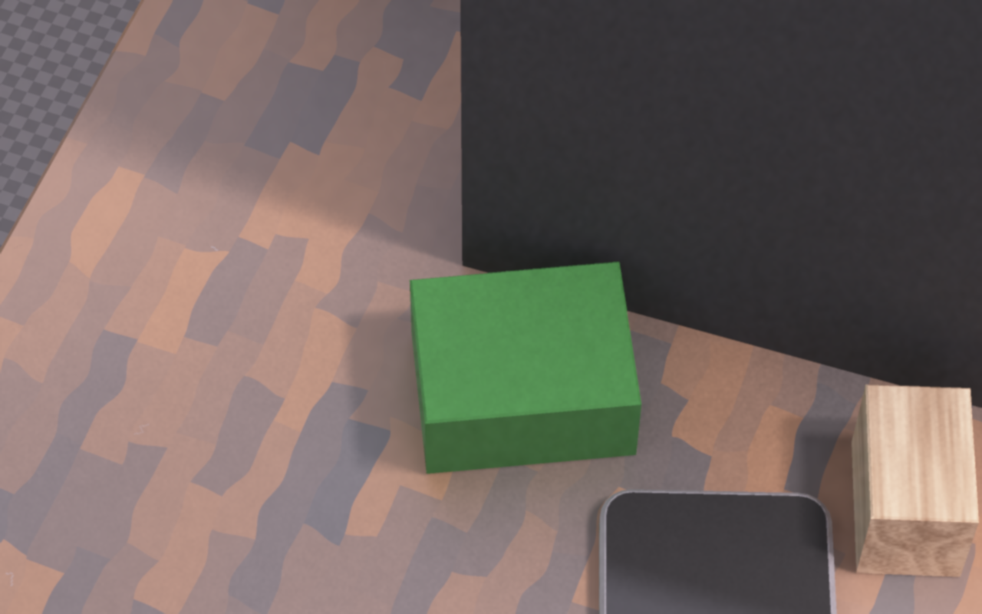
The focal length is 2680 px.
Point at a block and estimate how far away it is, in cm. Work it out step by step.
Pixel: (914, 480)
Opposite edges: (911, 386), (918, 575)
Size in pixels = √((918 − 911)² + (575 − 386)²) = 189 px
True size ≈ 6.1 cm
Distance from the camera = focal length × true size / size in pixels = 2680 × 6.1 / 189 = 86.5 cm
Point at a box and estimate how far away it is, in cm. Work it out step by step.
Pixel: (524, 368)
Opposite edges: (416, 377), (633, 357)
Size in pixels = √((633 − 416)² + (377 − 357)²) = 218 px
True size ≈ 7.1 cm
Distance from the camera = focal length × true size / size in pixels = 2680 × 7.1 / 218 = 87.3 cm
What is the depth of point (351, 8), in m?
0.994
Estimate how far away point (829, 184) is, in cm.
82.7
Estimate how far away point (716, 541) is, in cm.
86.7
